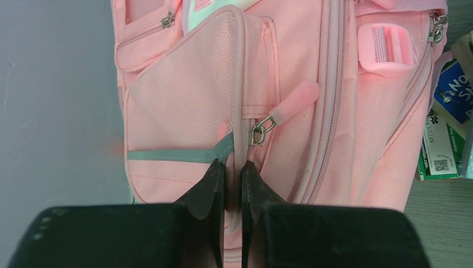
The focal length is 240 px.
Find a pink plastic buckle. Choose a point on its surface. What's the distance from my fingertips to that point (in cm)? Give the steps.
Where the fingertips would meet: at (231, 164), depth ≈ 14.9 cm
Pink plastic buckle: at (386, 50), depth ≈ 14.6 cm
Forward = object depth − fingertip depth = 14.6 − 14.9 = -0.3 cm
Right of the fingertips ≈ 9.5 cm
Down from the fingertips ≈ -7.0 cm
Distance = √(forward² + right² + down²) = √((-0.3)² + 9.5² + (-7.0)²) = 11.8 cm
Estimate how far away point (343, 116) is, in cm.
13.9
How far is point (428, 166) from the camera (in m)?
0.26
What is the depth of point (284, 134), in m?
0.14
